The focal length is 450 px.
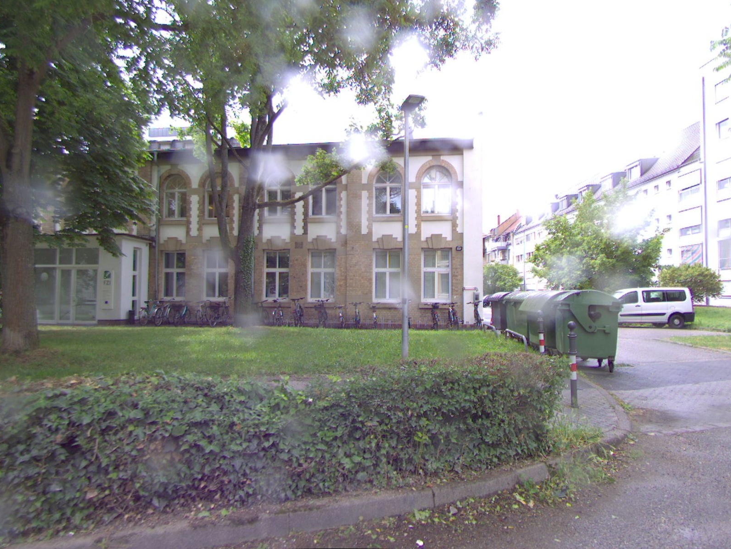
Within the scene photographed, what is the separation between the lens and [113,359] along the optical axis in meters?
7.90

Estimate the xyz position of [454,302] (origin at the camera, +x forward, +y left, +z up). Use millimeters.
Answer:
(17429, -3413, -1021)

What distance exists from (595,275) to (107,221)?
99.1 ft

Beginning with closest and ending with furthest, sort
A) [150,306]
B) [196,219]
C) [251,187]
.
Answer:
1. [251,187]
2. [150,306]
3. [196,219]

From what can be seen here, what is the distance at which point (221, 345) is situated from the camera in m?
9.40

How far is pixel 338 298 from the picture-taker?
64.8 feet

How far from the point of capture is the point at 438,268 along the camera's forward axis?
2013cm

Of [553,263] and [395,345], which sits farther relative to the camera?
[553,263]

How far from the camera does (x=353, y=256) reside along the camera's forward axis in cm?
1968

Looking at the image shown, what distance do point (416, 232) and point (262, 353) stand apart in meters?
12.4

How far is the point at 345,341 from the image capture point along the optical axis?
10201mm

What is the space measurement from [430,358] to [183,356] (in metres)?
4.50

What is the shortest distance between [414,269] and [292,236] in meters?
5.60

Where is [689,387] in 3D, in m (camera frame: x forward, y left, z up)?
(7.12, -4.95, -1.67)

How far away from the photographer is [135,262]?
19983 millimetres

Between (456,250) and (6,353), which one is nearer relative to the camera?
(6,353)

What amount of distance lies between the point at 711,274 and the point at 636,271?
1015 centimetres

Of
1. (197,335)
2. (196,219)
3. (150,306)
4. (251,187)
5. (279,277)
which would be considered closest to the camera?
(197,335)

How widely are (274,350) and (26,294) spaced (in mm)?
4414

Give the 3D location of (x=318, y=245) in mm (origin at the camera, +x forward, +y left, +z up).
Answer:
(19879, 2114, 1221)

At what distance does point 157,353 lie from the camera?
28.0 feet

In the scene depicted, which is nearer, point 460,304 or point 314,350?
point 314,350

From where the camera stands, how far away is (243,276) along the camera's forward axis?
562 inches
